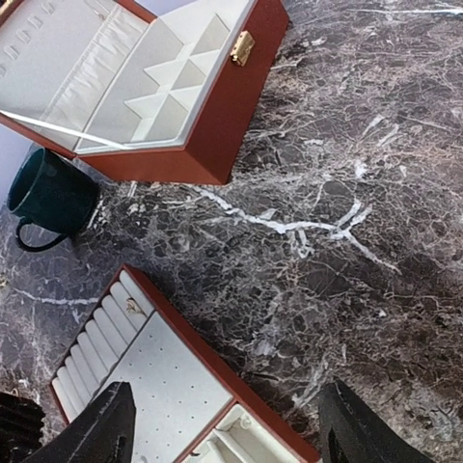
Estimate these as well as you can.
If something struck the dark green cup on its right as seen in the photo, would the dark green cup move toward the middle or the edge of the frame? The edge
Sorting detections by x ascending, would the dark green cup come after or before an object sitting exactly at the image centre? Before
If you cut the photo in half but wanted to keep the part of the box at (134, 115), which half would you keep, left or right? Left
